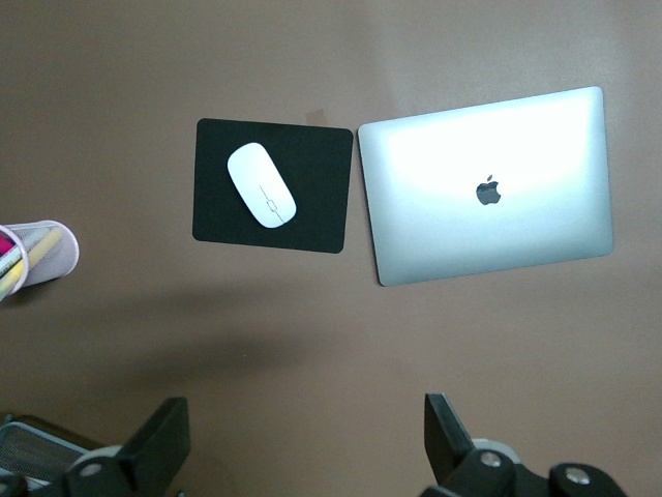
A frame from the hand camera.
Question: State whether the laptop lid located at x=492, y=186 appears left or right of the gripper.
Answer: From the hand's current position, the laptop lid located at x=492, y=186 is to the right.

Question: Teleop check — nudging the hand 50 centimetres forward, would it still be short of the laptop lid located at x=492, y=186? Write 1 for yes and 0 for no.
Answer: 0

